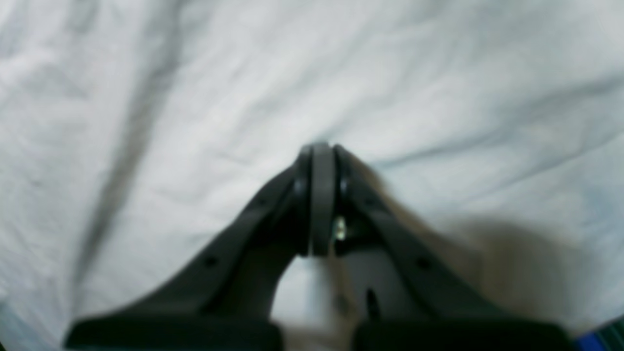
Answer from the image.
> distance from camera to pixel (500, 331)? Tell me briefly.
Looks like 3.9 cm.
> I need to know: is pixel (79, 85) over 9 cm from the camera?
yes
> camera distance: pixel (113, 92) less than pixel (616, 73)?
no
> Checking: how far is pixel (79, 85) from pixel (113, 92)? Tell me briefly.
Looks like 2.1 cm.
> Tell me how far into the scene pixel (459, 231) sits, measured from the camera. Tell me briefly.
I'd say 11.8 cm.
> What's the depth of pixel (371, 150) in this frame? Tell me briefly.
Estimated at 11.7 cm.
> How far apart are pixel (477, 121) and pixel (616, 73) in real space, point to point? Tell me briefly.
approx 4.6 cm
